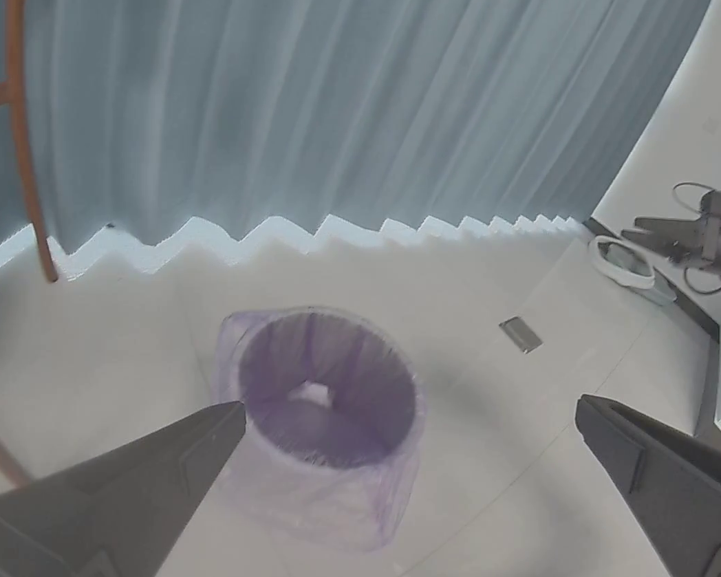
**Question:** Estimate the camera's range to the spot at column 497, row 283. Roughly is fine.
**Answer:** Approx. 115cm

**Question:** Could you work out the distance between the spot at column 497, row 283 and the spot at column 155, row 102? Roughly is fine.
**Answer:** Approx. 107cm

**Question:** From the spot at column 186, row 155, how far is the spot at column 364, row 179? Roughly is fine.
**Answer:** Approx. 49cm

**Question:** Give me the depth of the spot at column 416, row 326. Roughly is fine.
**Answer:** Approx. 88cm

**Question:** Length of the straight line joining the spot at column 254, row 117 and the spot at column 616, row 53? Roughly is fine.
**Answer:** Approx. 142cm

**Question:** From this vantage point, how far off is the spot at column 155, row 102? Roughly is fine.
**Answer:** Approx. 52cm

